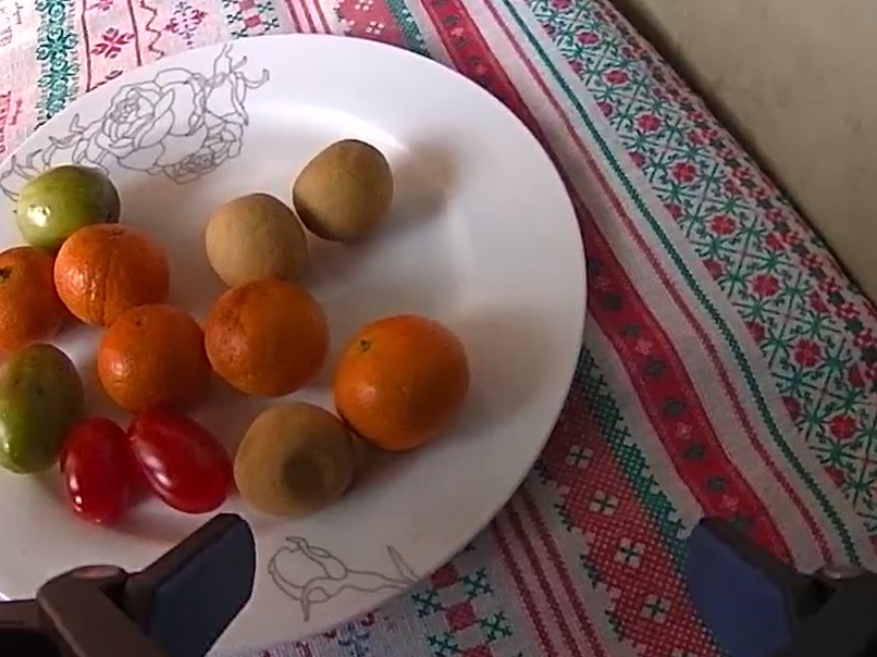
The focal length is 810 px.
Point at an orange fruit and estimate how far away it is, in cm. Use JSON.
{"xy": [266, 335], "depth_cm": 19.1}
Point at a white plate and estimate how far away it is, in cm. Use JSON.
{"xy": [478, 247], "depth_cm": 22.6}
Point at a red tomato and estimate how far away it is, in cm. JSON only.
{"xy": [187, 468], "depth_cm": 18.6}
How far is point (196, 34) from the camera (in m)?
0.293
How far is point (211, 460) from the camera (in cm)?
18.7
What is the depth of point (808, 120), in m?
0.212
